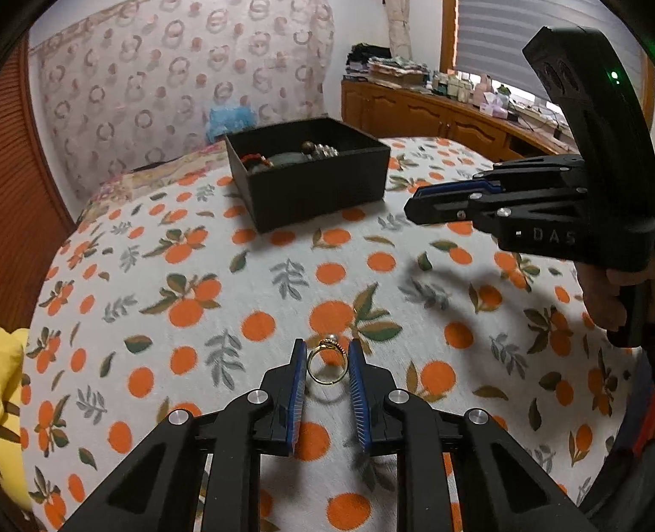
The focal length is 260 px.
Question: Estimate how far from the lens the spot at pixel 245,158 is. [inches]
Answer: Roughly 9.4 in.

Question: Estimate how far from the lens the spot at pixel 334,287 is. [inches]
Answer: Roughly 6.9 in.

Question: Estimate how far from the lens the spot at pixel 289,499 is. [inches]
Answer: Roughly 3.3 in.

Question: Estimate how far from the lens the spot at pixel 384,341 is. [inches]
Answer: Roughly 5.8 in.

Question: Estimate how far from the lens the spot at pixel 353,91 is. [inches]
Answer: Roughly 72.7 in.

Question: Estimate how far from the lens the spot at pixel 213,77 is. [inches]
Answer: Roughly 56.3 in.

